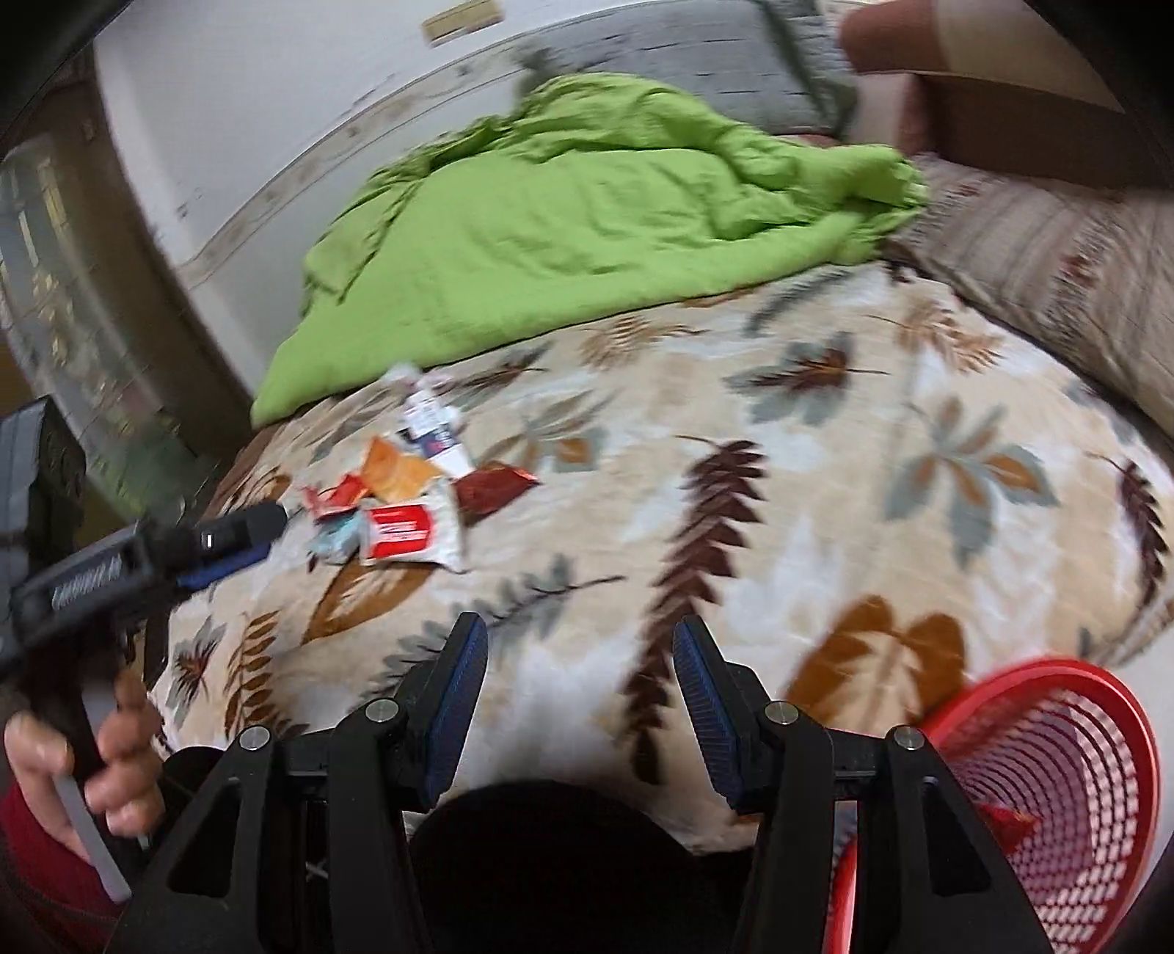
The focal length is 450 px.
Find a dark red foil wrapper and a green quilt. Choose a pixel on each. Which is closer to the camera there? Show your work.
Dark red foil wrapper: at (495, 485), depth ~ 35.1 cm
Green quilt: at (613, 197), depth ~ 59.4 cm
Depths: 35.1 < 59.4
Answer: dark red foil wrapper
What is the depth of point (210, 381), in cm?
95.5
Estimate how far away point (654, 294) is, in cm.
54.8
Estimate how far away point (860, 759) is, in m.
0.062
